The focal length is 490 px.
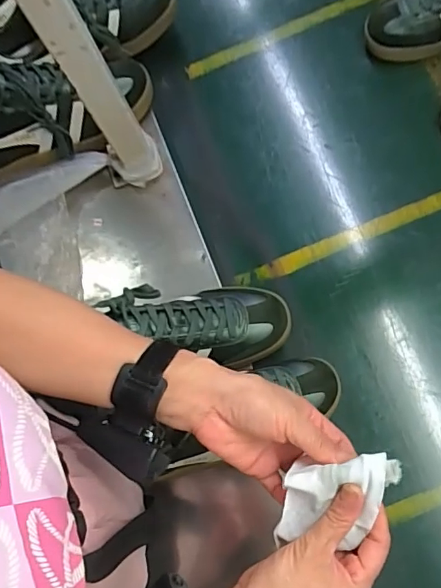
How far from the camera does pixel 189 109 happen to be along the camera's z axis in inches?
30.99

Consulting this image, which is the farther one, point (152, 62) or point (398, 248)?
point (152, 62)

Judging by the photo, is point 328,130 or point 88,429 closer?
point 88,429

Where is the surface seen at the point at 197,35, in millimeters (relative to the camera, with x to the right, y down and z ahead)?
(-22, -364, 836)

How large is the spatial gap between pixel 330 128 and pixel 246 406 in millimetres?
510

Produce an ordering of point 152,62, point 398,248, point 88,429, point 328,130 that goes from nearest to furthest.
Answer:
point 88,429 → point 398,248 → point 328,130 → point 152,62

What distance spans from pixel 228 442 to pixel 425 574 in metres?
0.327

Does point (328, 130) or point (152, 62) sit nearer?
point (328, 130)

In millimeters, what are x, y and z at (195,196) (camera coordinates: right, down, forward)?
(-27, -123, 733)

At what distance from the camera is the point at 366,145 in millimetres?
709

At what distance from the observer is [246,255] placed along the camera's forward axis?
678 mm

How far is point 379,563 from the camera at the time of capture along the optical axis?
0.295 meters

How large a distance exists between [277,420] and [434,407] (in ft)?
1.017

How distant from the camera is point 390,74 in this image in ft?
2.427

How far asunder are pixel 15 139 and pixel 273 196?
1.077ft

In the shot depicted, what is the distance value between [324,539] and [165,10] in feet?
2.412

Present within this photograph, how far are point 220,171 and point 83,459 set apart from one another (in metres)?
0.450

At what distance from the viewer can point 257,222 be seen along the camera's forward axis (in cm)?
69.0

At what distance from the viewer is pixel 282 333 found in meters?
0.568

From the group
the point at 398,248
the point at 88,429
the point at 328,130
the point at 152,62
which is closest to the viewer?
the point at 88,429

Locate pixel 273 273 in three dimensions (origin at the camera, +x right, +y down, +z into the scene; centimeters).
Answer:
(7.4, -2.1, 66.5)

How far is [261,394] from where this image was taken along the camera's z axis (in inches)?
13.65

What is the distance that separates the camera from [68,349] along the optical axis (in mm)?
365
